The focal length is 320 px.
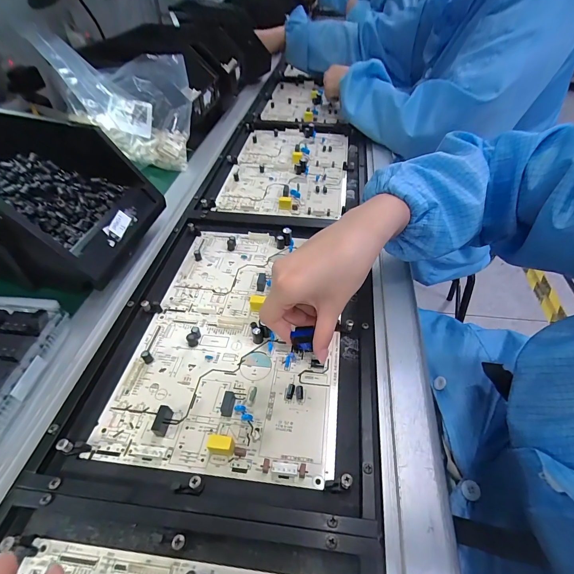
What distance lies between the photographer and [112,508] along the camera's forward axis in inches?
8.92

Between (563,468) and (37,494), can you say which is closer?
(563,468)

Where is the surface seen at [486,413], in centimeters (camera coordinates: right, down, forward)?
(26.5, 16.7, 40.5)

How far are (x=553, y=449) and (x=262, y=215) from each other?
0.405m

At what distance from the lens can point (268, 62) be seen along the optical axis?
34.36 inches

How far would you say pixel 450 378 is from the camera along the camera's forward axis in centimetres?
45.8

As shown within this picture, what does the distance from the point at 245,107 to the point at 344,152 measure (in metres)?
0.299

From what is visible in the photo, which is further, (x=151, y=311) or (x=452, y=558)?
(x=151, y=311)

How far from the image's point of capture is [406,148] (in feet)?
1.857

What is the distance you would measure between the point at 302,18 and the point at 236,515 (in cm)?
97.8

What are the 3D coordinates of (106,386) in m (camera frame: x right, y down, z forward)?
(-0.168, 0.093, 0.305)

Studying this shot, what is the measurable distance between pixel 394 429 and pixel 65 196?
17.16 inches

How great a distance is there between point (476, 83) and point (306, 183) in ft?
0.963

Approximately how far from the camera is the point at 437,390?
0.456m

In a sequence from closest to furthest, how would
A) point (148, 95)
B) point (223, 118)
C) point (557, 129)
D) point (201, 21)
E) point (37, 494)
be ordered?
1. point (37, 494)
2. point (557, 129)
3. point (148, 95)
4. point (223, 118)
5. point (201, 21)

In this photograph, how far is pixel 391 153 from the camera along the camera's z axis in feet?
1.928

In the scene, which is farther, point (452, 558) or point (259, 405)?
point (259, 405)

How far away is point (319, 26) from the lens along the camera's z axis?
2.591 ft

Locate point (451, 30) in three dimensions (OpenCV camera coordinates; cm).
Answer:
(31.7, -49.1, 59.8)

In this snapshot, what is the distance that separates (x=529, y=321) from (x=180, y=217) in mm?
1338

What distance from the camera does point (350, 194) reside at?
500mm

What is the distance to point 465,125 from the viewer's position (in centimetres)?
53.4

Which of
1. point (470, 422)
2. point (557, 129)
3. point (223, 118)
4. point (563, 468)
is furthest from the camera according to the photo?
point (223, 118)
